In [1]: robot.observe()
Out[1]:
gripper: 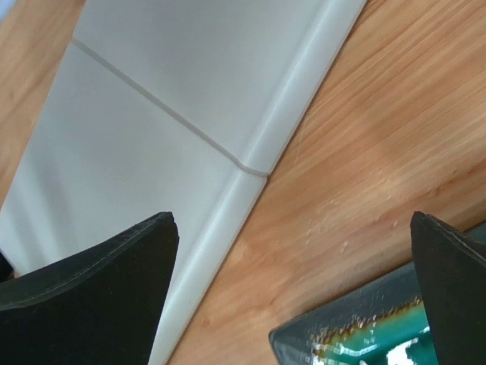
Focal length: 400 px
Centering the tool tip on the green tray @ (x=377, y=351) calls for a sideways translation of 5.2 centimetres right.
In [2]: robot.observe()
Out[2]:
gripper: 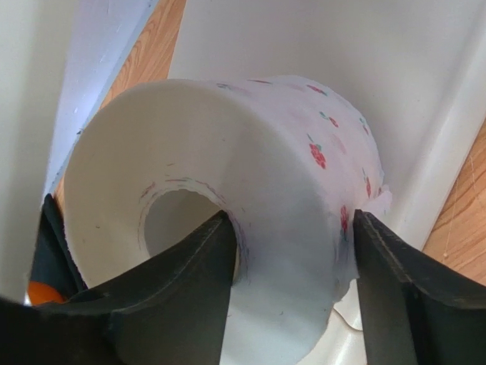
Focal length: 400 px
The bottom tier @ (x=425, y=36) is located 13.2 centimetres from the end effector's fingertips.
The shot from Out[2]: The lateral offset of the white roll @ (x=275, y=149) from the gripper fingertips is 0.5 centimetres left.
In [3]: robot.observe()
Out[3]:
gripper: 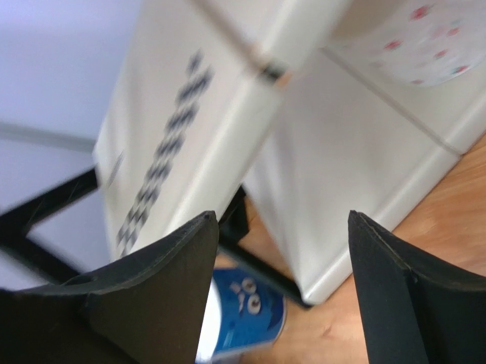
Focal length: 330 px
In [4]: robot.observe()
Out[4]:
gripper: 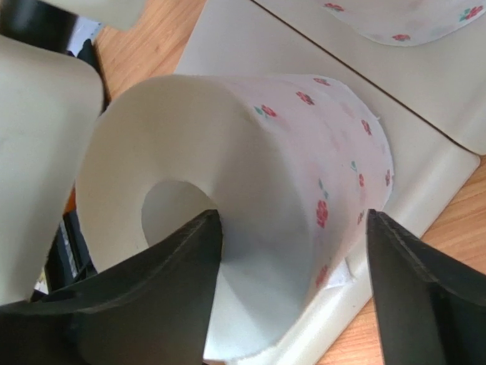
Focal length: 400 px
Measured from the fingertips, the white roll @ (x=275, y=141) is 3.6 centimetres away.
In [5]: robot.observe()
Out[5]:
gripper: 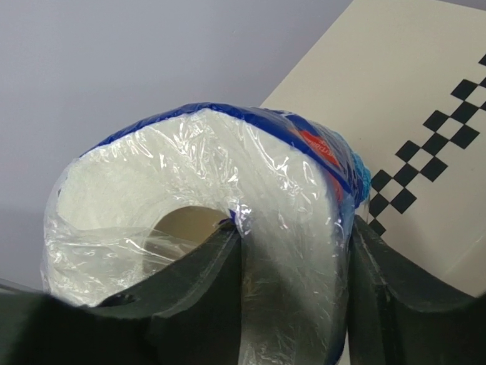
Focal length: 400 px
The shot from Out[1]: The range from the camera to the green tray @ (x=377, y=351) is 24.7 centimetres.
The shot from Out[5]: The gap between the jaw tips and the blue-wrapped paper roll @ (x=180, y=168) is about 4.6 centimetres.
